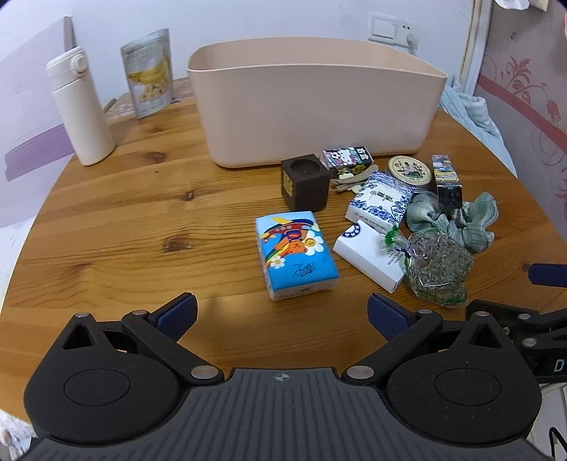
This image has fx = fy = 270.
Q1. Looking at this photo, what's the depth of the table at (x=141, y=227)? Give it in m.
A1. 0.232 meters

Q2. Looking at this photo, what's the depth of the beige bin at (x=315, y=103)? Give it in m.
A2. 0.238 meters

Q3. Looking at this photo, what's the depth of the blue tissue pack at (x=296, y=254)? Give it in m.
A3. 0.189 meters

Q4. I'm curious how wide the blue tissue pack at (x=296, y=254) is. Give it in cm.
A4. 5.0 centimeters

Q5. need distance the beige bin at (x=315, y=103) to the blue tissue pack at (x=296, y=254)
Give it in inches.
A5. 6.0 inches

